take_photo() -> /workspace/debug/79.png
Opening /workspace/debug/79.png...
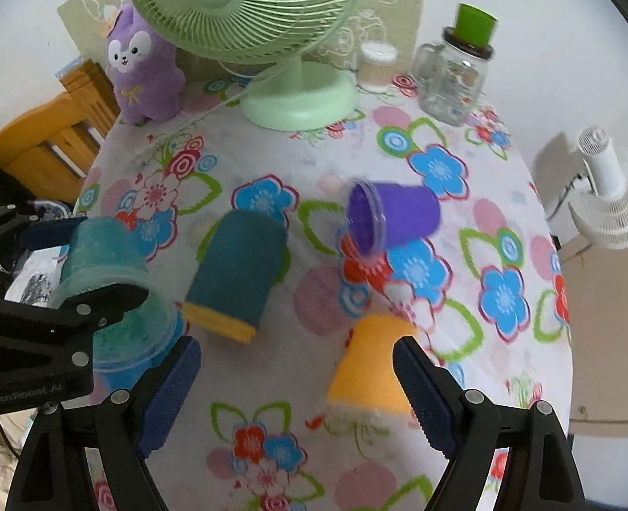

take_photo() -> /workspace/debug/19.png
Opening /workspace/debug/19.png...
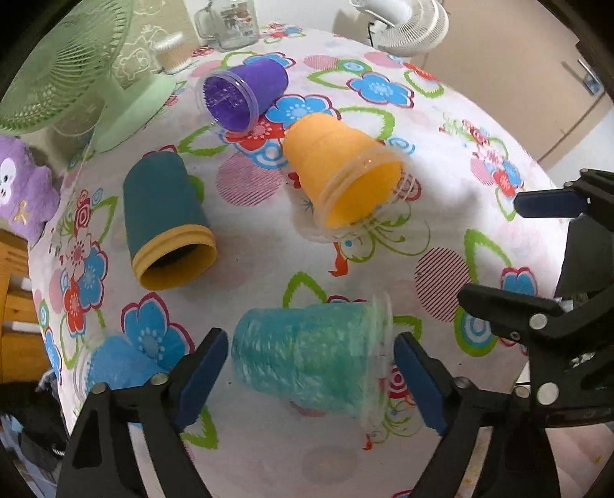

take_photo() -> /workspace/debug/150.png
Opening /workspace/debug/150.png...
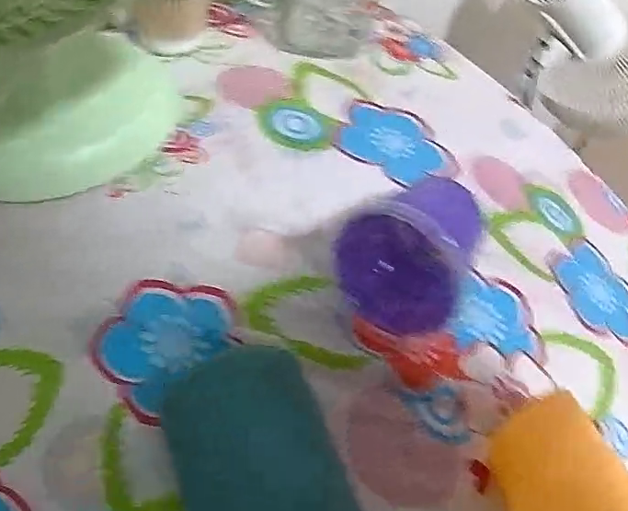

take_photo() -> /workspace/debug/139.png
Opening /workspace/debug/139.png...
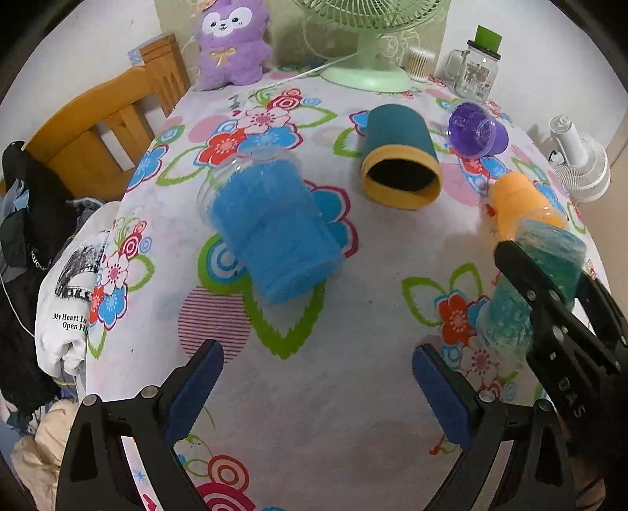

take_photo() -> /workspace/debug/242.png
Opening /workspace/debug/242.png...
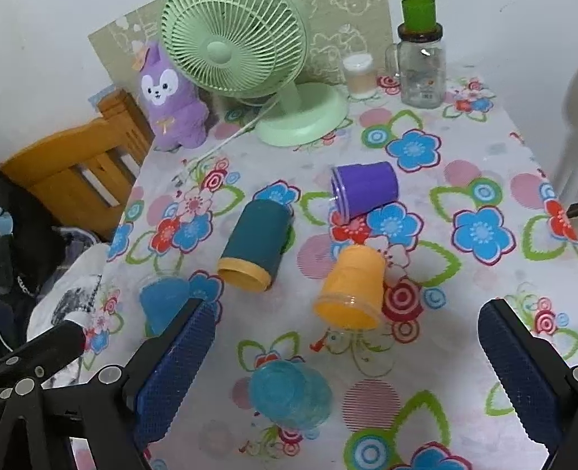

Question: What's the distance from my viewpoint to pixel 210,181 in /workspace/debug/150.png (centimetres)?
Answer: 34.1

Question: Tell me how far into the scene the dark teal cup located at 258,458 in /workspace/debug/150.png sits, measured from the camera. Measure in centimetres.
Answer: 19.2

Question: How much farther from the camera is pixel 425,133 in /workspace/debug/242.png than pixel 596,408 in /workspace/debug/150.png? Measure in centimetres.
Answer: 18.1

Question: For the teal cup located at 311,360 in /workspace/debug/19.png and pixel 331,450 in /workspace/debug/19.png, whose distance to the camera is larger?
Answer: pixel 331,450 in /workspace/debug/19.png

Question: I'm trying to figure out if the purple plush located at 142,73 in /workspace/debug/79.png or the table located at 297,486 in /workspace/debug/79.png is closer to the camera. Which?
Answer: table

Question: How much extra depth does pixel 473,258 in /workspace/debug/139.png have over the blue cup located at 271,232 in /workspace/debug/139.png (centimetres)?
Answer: 5.5

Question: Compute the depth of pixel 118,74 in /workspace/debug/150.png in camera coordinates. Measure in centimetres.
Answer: 36.3

